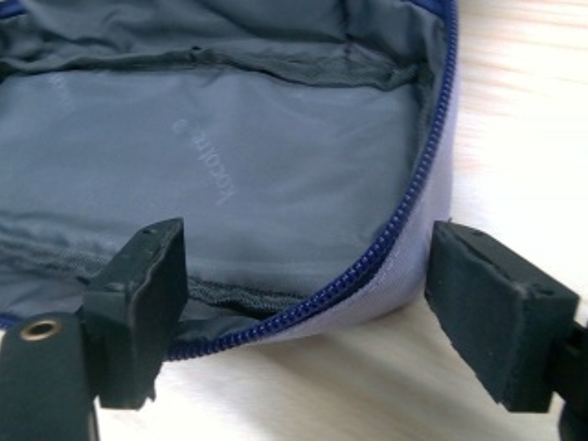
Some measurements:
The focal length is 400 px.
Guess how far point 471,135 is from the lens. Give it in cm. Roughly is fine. about 14 centimetres
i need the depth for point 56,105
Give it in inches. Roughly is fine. about 7 inches
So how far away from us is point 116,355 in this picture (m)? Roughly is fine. about 0.06 metres
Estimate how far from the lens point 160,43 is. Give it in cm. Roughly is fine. about 18 centimetres
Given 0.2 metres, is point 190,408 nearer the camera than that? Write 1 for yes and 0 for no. 1
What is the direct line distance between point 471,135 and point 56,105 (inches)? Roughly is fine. about 7 inches
